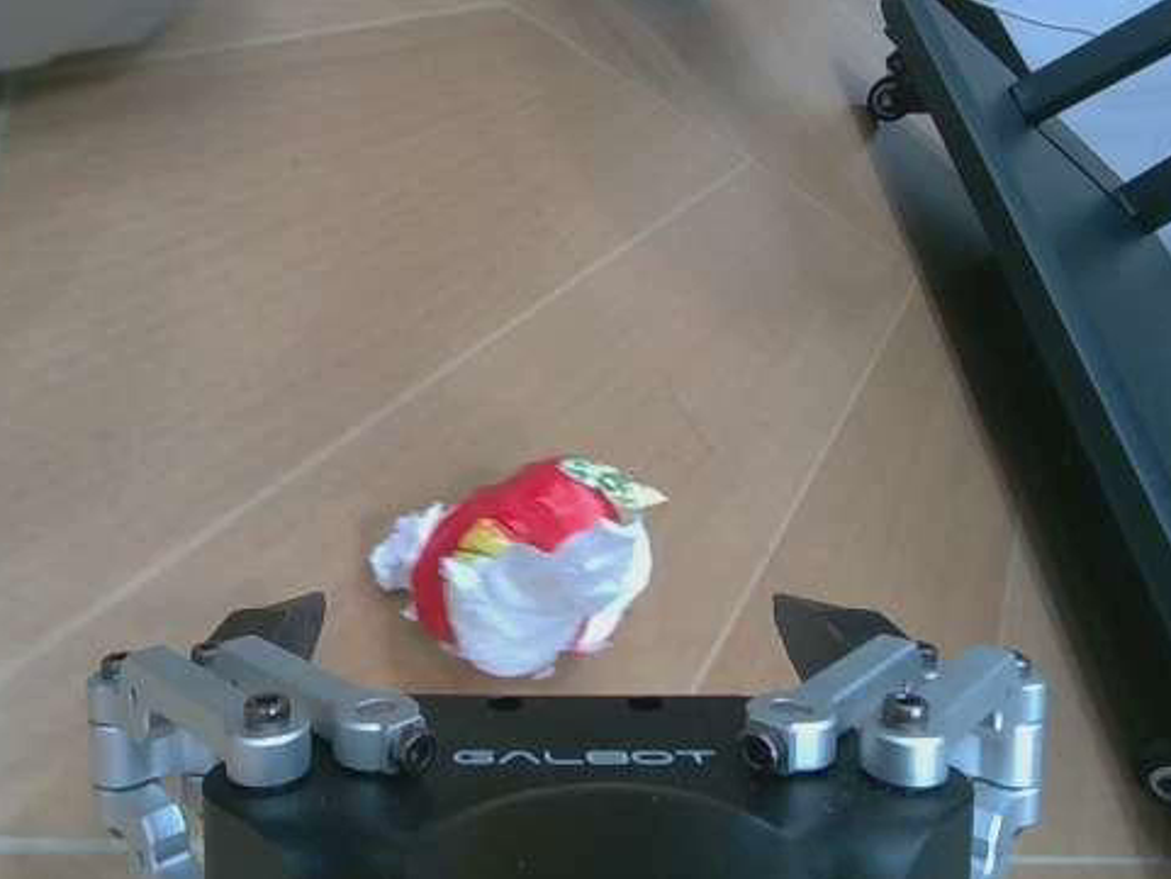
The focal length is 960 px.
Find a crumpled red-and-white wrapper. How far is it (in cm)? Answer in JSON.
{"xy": [522, 566], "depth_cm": 23.6}
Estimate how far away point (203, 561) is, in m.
0.247
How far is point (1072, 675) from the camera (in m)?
0.544
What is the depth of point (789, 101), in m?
0.721
